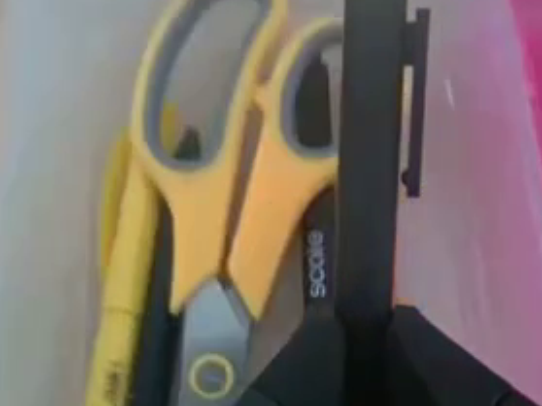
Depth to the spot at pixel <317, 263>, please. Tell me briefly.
About 16.6cm from the camera.

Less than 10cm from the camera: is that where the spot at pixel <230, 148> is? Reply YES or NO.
NO

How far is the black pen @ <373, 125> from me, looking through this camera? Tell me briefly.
10.2cm, roughly.

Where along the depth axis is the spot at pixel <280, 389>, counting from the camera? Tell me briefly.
Depth: 7.2cm.

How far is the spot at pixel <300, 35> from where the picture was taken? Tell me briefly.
17.6cm or so.

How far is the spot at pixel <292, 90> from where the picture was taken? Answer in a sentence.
It's 17.2cm away.

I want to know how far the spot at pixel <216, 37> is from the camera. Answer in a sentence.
That's 19.1cm.

